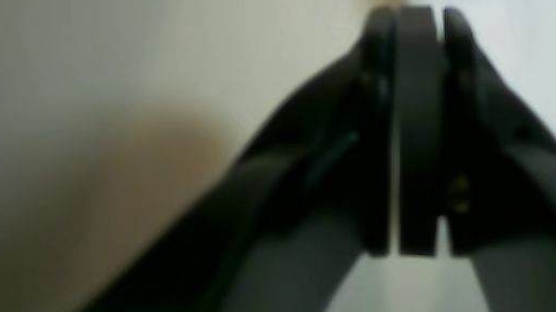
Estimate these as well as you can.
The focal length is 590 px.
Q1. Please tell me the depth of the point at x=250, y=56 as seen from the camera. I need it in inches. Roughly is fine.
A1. 7 inches.

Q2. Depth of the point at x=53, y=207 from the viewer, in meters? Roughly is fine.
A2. 0.20 meters.

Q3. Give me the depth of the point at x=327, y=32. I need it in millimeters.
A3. 174 millimeters.

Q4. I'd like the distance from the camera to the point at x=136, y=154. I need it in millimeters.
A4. 190 millimeters.

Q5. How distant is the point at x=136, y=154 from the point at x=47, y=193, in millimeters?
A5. 29 millimeters.

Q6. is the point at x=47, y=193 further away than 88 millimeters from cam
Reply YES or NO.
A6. YES.

